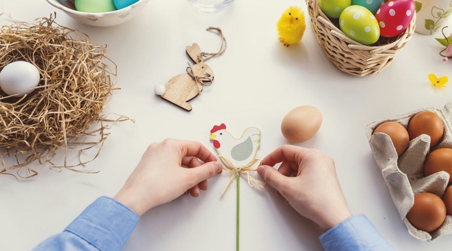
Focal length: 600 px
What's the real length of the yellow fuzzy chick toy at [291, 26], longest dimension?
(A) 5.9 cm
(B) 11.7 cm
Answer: (A) 5.9 cm
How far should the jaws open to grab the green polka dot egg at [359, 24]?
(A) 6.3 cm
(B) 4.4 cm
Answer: (B) 4.4 cm
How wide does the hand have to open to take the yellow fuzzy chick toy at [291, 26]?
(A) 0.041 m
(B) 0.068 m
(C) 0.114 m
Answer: (A) 0.041 m
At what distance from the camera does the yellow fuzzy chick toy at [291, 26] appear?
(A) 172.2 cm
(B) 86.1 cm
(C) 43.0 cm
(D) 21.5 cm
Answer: (B) 86.1 cm
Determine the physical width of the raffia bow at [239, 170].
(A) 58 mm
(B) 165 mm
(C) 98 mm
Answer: (A) 58 mm
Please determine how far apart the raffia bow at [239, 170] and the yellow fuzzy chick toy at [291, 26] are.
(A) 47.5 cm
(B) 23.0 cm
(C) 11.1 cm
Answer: (B) 23.0 cm
